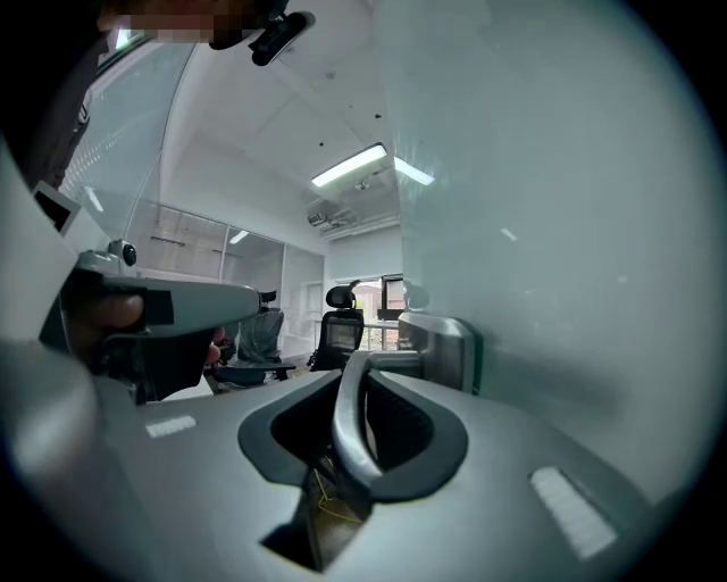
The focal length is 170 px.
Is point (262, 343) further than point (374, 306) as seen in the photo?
No

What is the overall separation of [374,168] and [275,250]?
8.980ft

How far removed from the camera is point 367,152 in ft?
6.08

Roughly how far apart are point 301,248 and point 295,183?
1.57 metres

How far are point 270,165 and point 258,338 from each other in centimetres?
334.7

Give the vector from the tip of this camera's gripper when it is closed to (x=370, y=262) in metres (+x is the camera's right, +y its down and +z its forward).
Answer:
(0.294, -0.670, 3.982)

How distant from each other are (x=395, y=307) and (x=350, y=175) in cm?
302.6

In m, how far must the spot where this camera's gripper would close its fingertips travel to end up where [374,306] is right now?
4.04

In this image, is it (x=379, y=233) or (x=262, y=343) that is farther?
(x=379, y=233)

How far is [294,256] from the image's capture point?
3.88 metres

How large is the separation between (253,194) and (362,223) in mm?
2497

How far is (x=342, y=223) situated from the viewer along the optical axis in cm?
413.6

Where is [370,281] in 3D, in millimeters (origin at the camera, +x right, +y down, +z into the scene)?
(293, -156, 4194)

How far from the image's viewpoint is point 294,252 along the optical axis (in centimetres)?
388.3

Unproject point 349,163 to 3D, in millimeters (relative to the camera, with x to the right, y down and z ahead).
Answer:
(-129, -1685, 2033)

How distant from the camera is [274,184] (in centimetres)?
336.0

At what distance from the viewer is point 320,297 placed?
14.661 ft

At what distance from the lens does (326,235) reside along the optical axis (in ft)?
14.41

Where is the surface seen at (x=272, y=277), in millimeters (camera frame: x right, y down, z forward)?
(-1915, -215, 3567)

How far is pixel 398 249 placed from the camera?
12.189ft

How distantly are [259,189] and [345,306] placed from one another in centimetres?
365.7

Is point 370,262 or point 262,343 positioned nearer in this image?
point 262,343

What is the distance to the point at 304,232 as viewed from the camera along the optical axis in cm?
410.2

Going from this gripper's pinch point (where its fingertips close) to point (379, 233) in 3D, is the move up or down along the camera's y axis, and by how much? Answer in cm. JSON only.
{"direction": "up", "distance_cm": 134.0}
